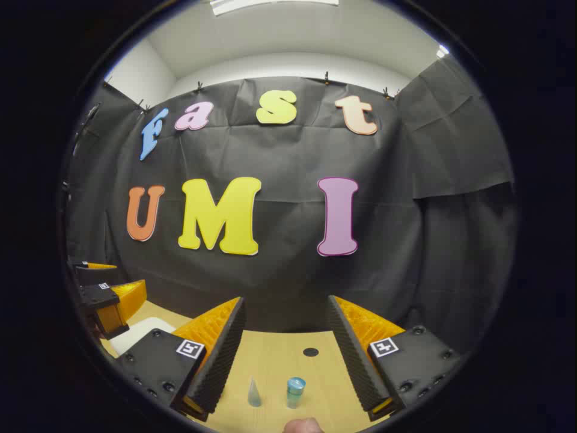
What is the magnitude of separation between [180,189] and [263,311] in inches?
26.60

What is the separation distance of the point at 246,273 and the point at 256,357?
0.361 m

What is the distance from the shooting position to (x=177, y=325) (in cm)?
59.1

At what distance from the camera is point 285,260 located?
0.696 metres

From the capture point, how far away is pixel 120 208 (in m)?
0.744

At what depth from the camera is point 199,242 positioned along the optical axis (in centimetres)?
72.3

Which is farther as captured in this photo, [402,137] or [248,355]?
[402,137]

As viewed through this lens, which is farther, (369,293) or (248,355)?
(369,293)

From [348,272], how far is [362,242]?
0.460 feet

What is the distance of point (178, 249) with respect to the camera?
2.337ft

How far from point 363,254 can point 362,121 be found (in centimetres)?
67.4

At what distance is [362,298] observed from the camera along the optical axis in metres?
0.705

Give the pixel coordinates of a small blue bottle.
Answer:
(296,391)

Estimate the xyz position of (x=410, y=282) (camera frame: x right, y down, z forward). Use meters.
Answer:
(0.558, 0.323, 0.721)

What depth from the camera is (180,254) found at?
2.332 ft

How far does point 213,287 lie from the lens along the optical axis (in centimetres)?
70.1

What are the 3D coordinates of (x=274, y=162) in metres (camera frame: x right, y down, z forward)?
(-0.050, -0.240, 0.739)
